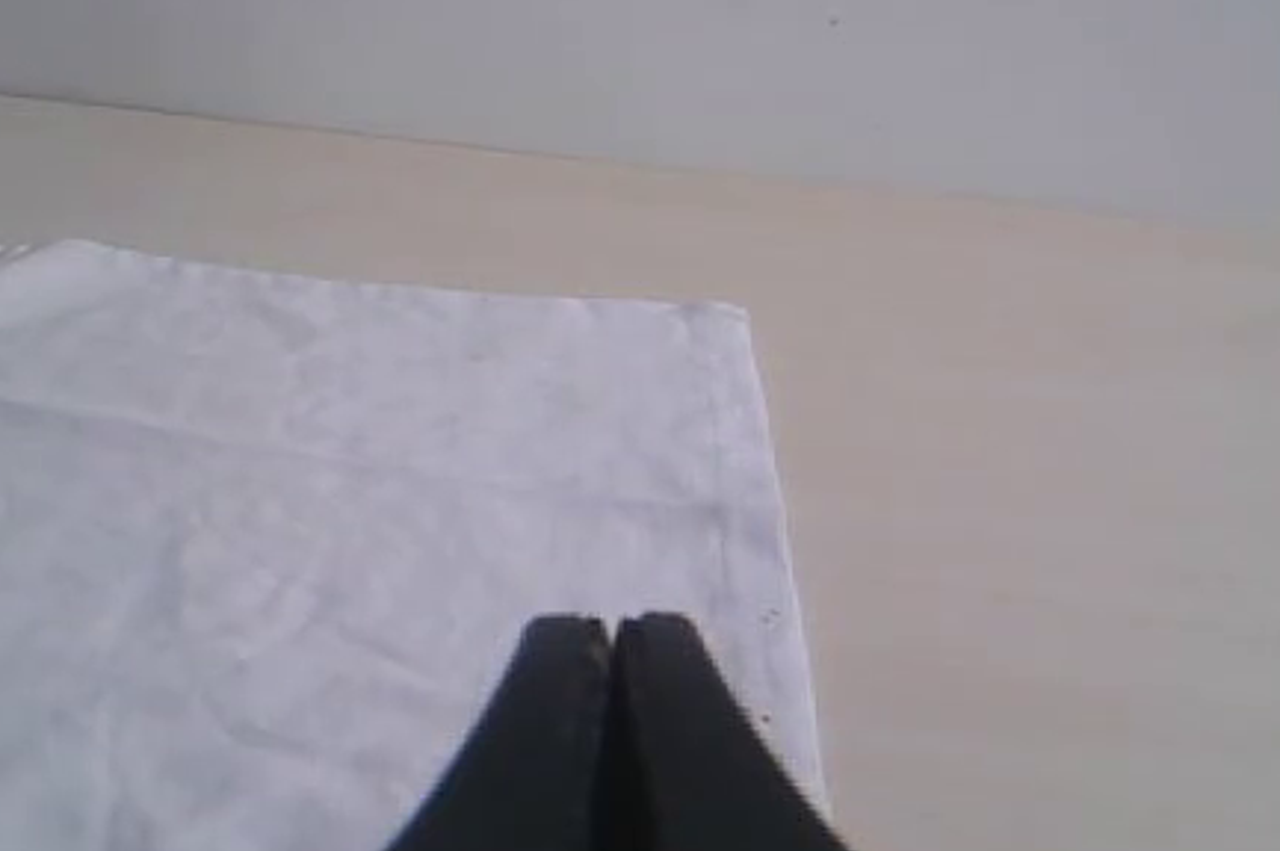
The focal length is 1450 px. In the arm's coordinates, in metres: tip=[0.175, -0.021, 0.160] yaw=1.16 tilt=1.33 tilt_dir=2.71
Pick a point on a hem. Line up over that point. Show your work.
Hem: pixel (775, 556)
Spot straight below the gripper: below the picture
Error right in the picture ≈ 0.075 m
Error up in the picture ≈ 0.243 m
Picture right, in the arm's axes = (cos(yaw), sin(yaw)) = (cos(1.16), sin(1.16)) = (0.399, 0.917)
Picture up, in the arm's axes = (-sin(yaw), cos(yaw)) = (-0.917, 0.399)
Move = error right × picture right + error up × picture up = 0.075 × (0.399, 0.917) + 0.243 × (-0.917, 0.399) = (-0.193, 0.166) m
Goal = tip + move = (0.175, -0.021) + (-0.193, 0.166) = (-0.018, 0.145) m
Distance to move = √((-0.193)² + 0.166²) = 0.255 m
Lined up to begin with (within 0.02 m)? 0.255 ≥ 0.02, so no
